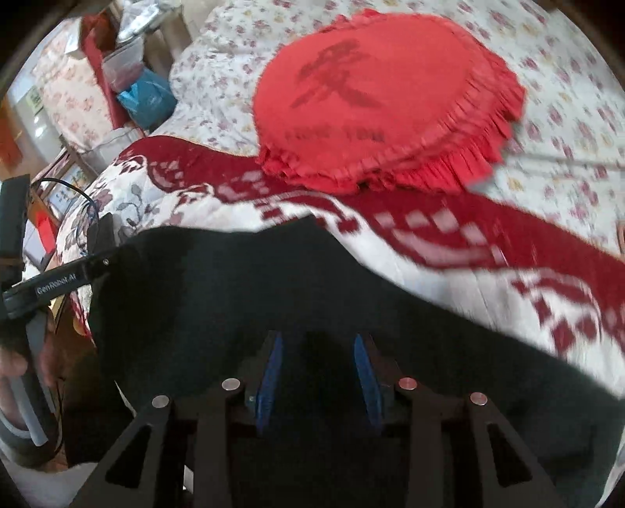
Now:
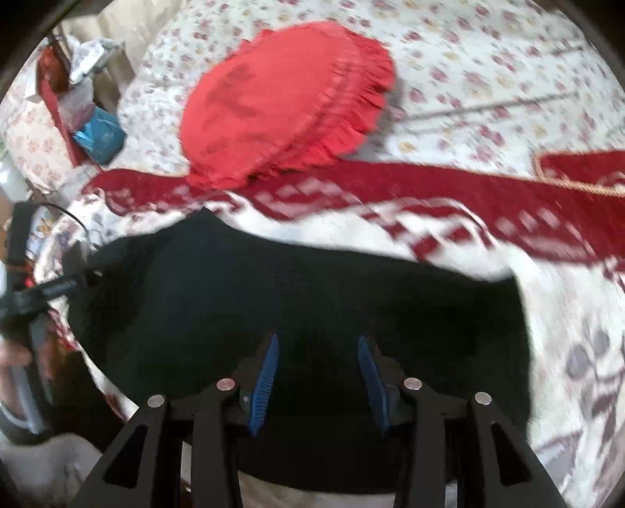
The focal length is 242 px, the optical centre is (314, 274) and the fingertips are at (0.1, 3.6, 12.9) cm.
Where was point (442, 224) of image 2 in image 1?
[575, 310]
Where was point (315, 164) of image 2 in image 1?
[440, 188]
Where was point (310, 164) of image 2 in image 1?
[435, 187]
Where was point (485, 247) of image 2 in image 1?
[600, 342]
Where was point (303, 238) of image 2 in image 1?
[457, 303]
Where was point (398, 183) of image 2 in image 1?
[536, 245]
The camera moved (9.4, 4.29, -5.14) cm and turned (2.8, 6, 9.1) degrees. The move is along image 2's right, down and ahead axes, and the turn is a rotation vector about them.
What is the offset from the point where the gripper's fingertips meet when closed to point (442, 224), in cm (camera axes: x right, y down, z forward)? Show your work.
Match in image 1: (575, 310)
Lens distortion: too large to triangulate
Depth ~ 17.1 cm
Right of the camera ~ 10.3 cm
Down from the camera ~ -4.1 cm
From the fingertips = (right, down, depth) - fingertips = (10.3, -4.1, 17.1) - (0.1, 3.6, 12.9) = (10.2, -7.7, 4.2) cm
If I closed now, would that point be between the fingertips? no
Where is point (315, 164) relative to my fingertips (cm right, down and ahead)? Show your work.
Match in image 1: (440, 188)
Lens distortion: too large to triangulate
Depth ~ 28.9 cm
Right of the camera ~ 0.1 cm
Down from the camera ~ -14.3 cm
From the fingertips = (right, down, depth) - fingertips = (0.1, -14.3, 28.9) - (0.1, 3.6, 12.9) = (0.0, -17.9, 16.0) cm
If I closed now, would that point be between the fingertips? no
